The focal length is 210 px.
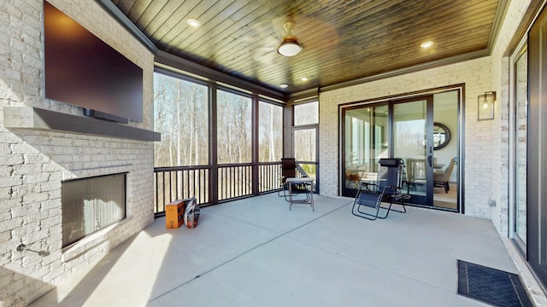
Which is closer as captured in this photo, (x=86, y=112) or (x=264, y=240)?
(x=86, y=112)

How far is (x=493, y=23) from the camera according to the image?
9.36ft

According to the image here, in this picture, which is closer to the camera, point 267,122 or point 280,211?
point 280,211

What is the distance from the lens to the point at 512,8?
2.34 meters

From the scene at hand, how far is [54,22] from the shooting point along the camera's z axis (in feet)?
5.99

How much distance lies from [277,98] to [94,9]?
171 inches

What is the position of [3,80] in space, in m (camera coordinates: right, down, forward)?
(-1.95, -0.53, 1.53)

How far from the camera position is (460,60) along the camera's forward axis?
3881 mm

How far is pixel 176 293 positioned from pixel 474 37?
5086 mm

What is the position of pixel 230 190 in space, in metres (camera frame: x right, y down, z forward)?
(-1.05, 0.90, 5.12)

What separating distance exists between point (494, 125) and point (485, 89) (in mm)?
719

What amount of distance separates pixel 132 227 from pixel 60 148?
1.49m

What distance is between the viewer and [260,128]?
229 inches

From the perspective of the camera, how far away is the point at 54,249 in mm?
1856

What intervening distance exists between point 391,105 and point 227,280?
4.70m

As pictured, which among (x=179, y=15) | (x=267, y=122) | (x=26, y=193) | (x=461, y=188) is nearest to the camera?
(x=26, y=193)

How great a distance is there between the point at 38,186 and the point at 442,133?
801 cm

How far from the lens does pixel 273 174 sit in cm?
630

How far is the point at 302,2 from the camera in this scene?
2.48 meters

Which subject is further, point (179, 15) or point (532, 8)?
point (179, 15)

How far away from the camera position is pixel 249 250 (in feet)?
8.34

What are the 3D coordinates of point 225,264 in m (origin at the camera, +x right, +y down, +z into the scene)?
(-0.51, 1.17, 2.22)

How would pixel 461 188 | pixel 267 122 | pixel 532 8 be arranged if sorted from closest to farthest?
1. pixel 532 8
2. pixel 461 188
3. pixel 267 122
